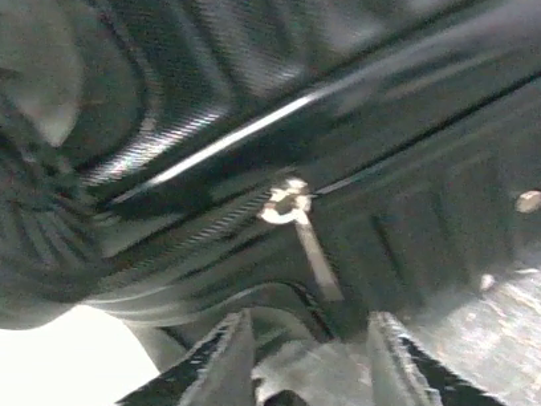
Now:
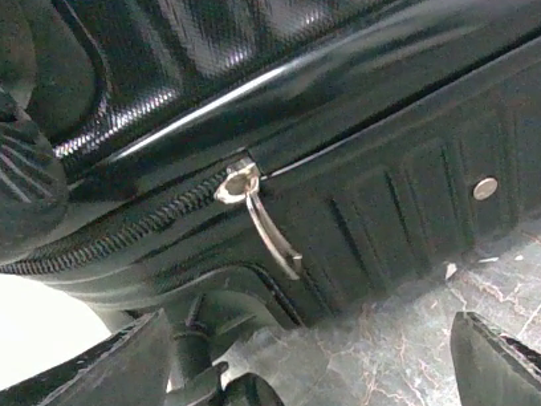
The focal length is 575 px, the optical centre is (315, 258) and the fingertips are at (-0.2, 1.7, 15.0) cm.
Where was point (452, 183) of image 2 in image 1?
[496, 197]
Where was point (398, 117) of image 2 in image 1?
[447, 132]
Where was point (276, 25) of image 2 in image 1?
[330, 40]
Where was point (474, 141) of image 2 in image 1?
[521, 154]
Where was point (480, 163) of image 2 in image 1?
[526, 176]
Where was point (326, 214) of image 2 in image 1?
[369, 230]
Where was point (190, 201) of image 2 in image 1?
[234, 221]
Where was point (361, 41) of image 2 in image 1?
[415, 56]
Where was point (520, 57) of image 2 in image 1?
out of view
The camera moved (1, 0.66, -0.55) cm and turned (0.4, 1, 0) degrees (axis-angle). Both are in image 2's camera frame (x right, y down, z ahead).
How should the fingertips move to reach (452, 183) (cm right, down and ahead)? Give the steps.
Same point in image 1: (496, 197)
Lens distortion: small
With the camera's turn undone = (496, 197) rotated by (-0.4, -1, 0) degrees = (485, 201)
Disparity in x = 485 - 452 = 33 px
Pixels from centre = 485 - 315 = 170 px
Depth = (focal length · move right - pixels from centre · move ahead) / disparity = (575 · 1 - 170 · (-0.55)) / 33 = (575 - (-93.5)) / 33 = 668.5 / 33 = 20.3 cm
Right of the camera = (x - centre x) · depth / focal length = (452 - 315) · 20.3 / 575 = 4.8 cm
Down from the camera = (y - centre y) · depth / focal length = (183 - 258) · 20.3 / 575 = -2.6 cm
Offset = (right, down, depth) - fingertips = (4.8, -2.6, 20.3) - (-0.2, 1.7, 15.0) = (5.0, -4.3, 5.3) cm
Between the fingers? no
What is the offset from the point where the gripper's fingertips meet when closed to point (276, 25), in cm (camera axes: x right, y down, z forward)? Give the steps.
Same point in image 1: (330, 40)
Lens distortion: small
With the camera's turn undone = (330, 40) rotated by (-0.4, -1, 0) degrees = (320, 45)
Disparity in x = 320 - 276 = 44 px
Pixels from centre = 320 - 315 = 5 px
Depth = (focal length · move right - pixels from centre · move ahead) / disparity = (575 · 1 - 5 · (-0.55)) / 44 = (575 - (-2.75)) / 44 = 577.75 / 44 = 13.1 cm
Right of the camera = (x - centre x) · depth / focal length = (276 - 315) · 13.1 / 575 = -0.9 cm
Down from the camera = (y - centre y) · depth / focal length = (25 - 258) · 13.1 / 575 = -5.3 cm
Offset = (right, down, depth) - fingertips = (-0.9, -5.3, 13.1) - (-0.2, 1.7, 15.0) = (-0.7, -7.0, -1.9) cm
Between the fingers? no
